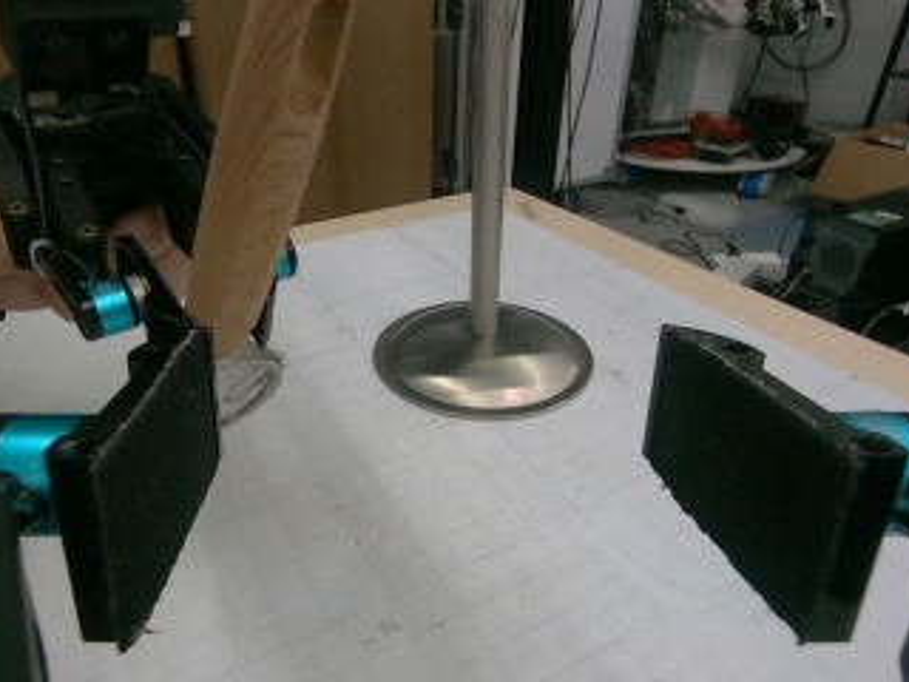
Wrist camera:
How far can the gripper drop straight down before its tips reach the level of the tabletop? 167 millimetres
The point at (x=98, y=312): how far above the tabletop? 153 millimetres
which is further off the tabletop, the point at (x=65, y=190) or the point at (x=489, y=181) the point at (x=65, y=190)
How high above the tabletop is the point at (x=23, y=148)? 186 millimetres
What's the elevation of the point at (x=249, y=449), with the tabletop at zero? 0 millimetres
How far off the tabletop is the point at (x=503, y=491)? 0 millimetres
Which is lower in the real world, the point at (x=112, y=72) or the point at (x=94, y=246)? the point at (x=94, y=246)
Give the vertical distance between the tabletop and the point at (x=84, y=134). 188 millimetres
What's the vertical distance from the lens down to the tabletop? 229 millimetres
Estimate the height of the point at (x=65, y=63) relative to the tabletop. 210 millimetres
